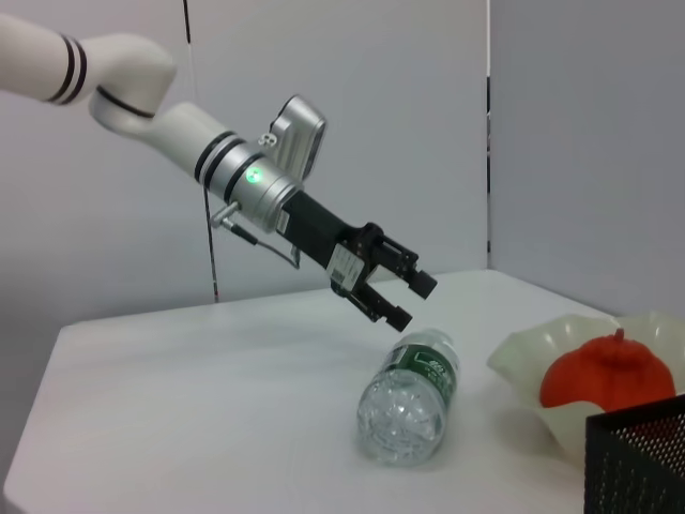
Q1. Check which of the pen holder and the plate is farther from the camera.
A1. plate

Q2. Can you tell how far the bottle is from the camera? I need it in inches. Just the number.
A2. 16.9

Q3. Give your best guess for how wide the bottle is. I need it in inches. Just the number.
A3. 2.3

